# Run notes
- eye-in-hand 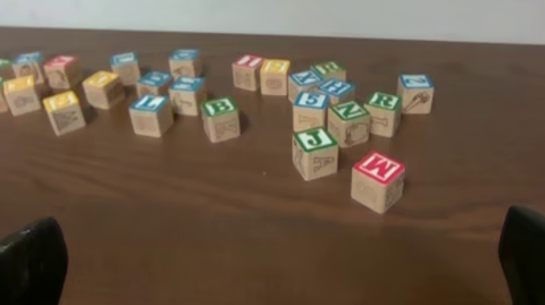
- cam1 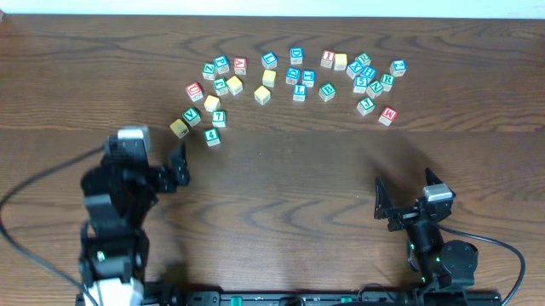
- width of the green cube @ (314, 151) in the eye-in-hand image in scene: 4 cm
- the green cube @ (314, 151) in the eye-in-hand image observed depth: 35 cm
